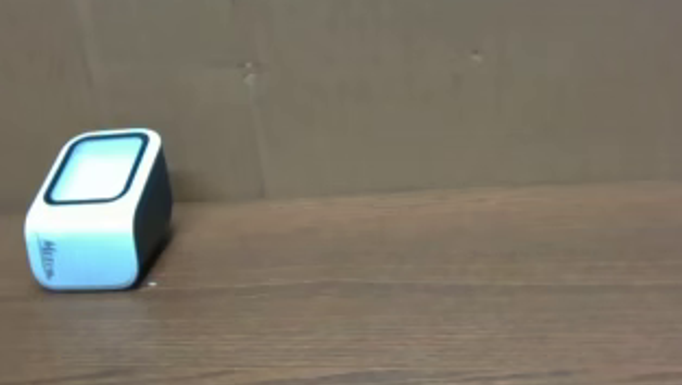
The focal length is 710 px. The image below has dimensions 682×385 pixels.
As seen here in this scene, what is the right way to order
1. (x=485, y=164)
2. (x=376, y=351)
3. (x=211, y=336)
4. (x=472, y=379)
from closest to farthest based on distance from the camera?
(x=472, y=379)
(x=376, y=351)
(x=211, y=336)
(x=485, y=164)

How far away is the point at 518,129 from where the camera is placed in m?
0.60

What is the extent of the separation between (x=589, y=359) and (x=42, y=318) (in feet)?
1.21

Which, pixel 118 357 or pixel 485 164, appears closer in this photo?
pixel 118 357

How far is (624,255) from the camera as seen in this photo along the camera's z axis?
49.7 cm

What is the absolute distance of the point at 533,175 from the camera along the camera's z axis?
614 millimetres

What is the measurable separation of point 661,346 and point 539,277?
0.316 feet

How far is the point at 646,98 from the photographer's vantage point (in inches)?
22.73

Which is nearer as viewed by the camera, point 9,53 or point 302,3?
point 302,3

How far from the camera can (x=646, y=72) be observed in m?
0.57

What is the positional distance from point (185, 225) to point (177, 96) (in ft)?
0.38

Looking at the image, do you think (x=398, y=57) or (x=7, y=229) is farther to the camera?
(x=7, y=229)

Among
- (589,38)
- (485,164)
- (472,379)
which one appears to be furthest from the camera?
(485,164)

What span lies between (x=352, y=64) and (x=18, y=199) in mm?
368

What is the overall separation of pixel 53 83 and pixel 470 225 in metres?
0.40

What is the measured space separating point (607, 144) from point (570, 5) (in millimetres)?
119

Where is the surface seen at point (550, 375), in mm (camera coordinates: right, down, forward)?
(114, 100, 388)

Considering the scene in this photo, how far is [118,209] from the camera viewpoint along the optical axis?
1.675 feet

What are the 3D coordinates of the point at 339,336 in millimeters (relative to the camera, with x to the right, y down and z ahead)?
(-1, 90, 441)

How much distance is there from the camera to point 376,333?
44.0 centimetres

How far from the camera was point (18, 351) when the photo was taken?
46.1 cm

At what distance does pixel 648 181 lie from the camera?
0.60 meters

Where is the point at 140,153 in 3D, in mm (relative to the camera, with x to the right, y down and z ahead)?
(-161, -31, 556)
